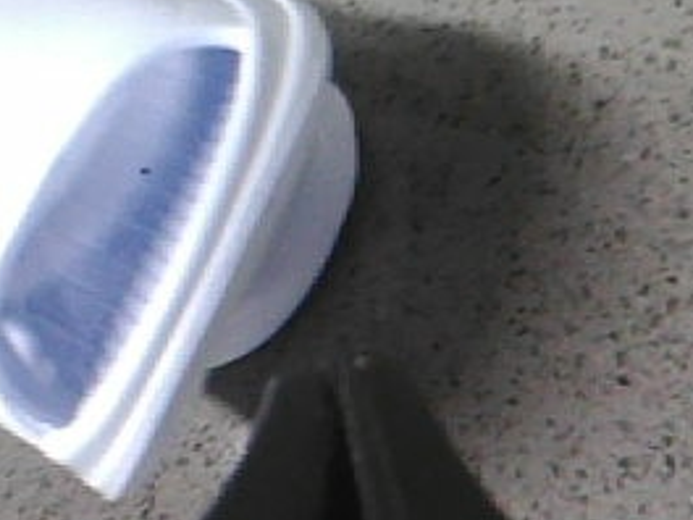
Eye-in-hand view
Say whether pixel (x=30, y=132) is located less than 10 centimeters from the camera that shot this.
No
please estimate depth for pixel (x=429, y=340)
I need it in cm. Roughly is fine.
28 centimeters
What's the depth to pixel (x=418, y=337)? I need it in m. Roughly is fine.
0.28 meters
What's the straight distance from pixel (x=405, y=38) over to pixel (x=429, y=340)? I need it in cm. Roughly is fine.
8 centimeters
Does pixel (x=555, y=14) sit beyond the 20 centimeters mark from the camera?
Yes
